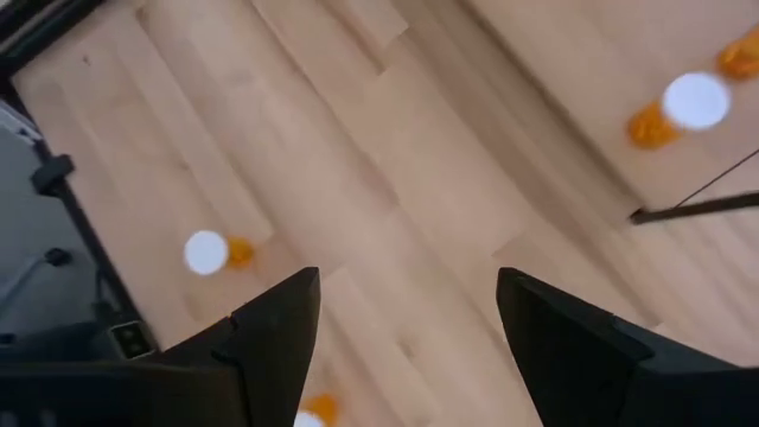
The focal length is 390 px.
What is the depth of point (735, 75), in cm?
35.1
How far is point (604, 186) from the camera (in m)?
0.405
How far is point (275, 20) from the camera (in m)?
0.486
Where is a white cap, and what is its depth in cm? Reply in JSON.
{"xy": [696, 95], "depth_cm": 29.6}
